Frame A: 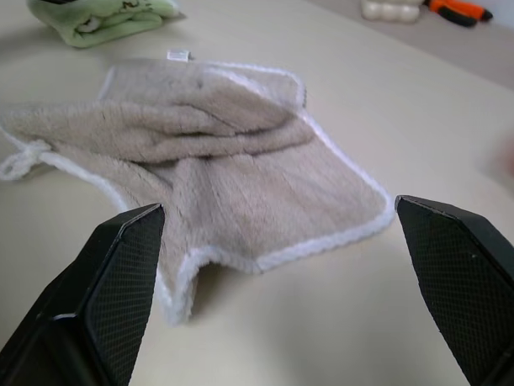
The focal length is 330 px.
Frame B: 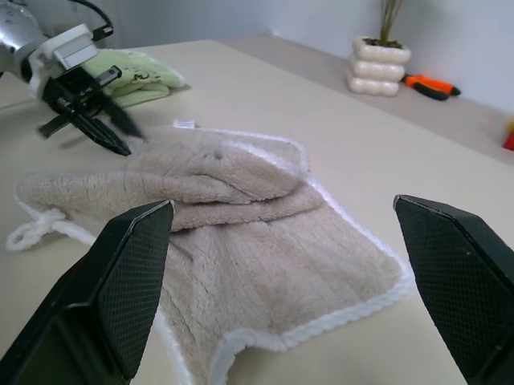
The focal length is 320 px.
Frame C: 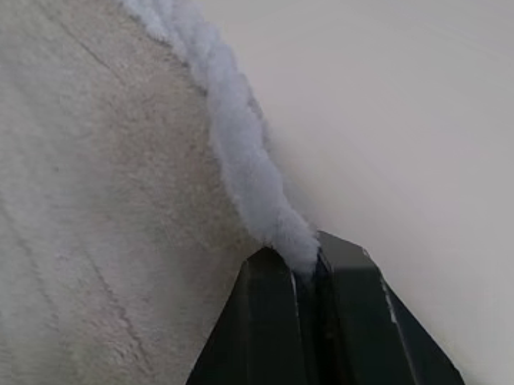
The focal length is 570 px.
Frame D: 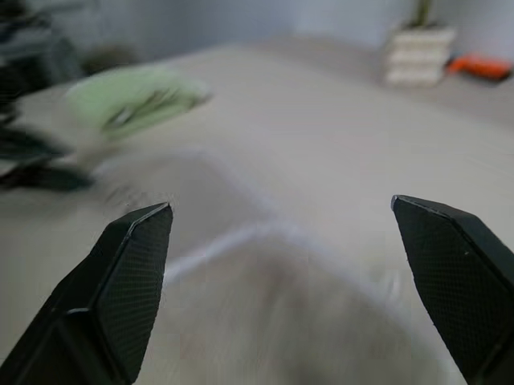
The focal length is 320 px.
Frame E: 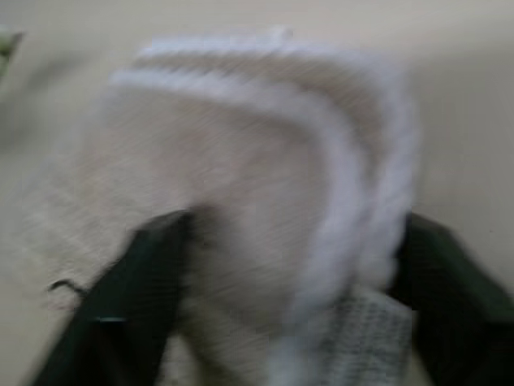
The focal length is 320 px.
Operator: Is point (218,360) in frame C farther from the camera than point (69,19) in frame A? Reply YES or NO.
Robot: NO.
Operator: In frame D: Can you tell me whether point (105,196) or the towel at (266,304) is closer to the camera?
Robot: The towel at (266,304).
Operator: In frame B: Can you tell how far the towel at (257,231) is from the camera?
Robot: 24.7 cm.
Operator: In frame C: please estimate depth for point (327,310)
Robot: 7.0 cm.
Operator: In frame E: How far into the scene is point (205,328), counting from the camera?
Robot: 8.7 cm.
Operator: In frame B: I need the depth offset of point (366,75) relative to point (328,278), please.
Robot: 30.6 cm.
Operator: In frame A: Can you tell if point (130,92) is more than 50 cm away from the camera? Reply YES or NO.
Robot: NO.
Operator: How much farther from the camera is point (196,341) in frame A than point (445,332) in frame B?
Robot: 9.8 cm.
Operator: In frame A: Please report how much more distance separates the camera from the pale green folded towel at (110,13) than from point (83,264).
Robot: 33.2 cm.
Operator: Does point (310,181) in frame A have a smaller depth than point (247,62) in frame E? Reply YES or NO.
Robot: NO.
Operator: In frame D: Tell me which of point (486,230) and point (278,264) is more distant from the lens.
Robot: Point (278,264).
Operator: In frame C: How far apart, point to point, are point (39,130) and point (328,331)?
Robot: 9.5 cm.
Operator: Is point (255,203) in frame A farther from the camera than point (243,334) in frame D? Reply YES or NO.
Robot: YES.
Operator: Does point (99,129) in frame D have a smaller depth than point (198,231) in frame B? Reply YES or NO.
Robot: NO.
